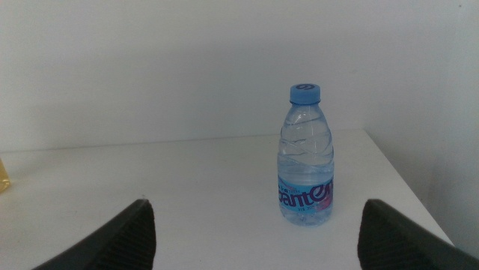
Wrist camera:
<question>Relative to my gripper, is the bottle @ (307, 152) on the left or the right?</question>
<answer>Right</answer>
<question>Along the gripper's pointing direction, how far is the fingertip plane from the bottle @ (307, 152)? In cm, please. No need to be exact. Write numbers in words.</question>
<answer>Twenty-four centimetres</answer>
